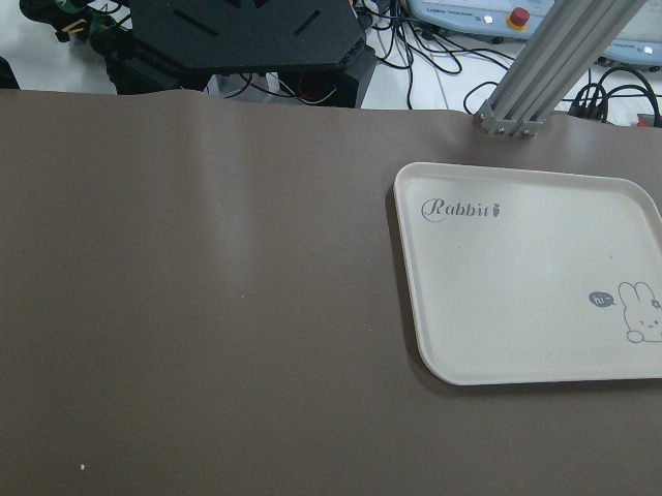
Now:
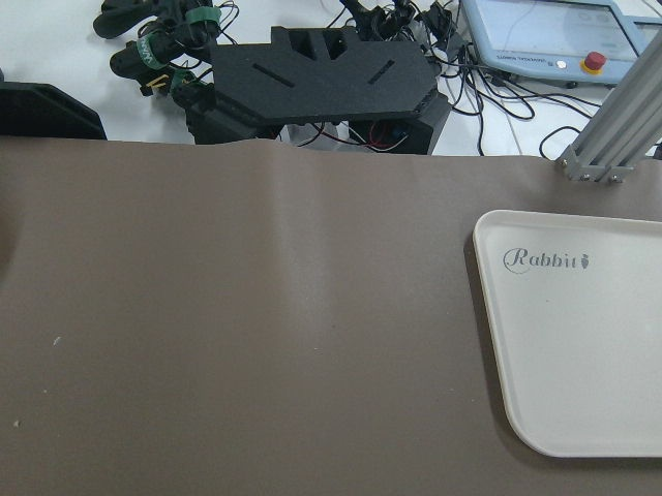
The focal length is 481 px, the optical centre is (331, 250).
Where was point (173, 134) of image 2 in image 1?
[93, 84]
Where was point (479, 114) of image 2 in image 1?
[409, 67]
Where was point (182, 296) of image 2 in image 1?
[106, 249]
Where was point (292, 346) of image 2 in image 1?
[218, 295]
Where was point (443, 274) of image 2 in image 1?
[365, 224]
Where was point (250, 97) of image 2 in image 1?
[172, 46]
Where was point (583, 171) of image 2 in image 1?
[498, 125]
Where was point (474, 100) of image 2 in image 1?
[404, 54]
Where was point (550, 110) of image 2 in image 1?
[477, 65]
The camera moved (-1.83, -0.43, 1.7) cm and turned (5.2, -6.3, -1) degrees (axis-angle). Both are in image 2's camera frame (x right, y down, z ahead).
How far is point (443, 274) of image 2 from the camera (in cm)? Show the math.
In image 1: (365, 224)
Lens distortion: small
Corrected for the turn = (365, 224) rotated by (-5.2, 6.3, 1) degrees = (419, 269)
Parallax in x = 419 - 443 = -24 px
Pixels from centre = 419 - 331 = 88 px
Depth = (focal length × move right - pixels from centre × move ahead) / parallax = (481 × (-1.83) - 88 × 1.7) / (-24) = (-880.23 - 149.6) / (-24) = -1029.83 / (-24) = 42.9 cm
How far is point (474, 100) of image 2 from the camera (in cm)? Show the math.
In image 1: (404, 54)
Lens distortion: small
Corrected for the turn = (404, 54) rotated by (-5.2, 6.3, 1) degrees = (459, 101)
Parallax in x = 459 - 474 = -15 px
Pixels from centre = 459 - 331 = 128 px
Depth = (focal length × move right - pixels from centre × move ahead) / parallax = (481 × (-1.83) - 128 × 1.7) / (-15) = (-880.23 - 217.6) / (-15) = -1097.83 / (-15) = 73.2 cm
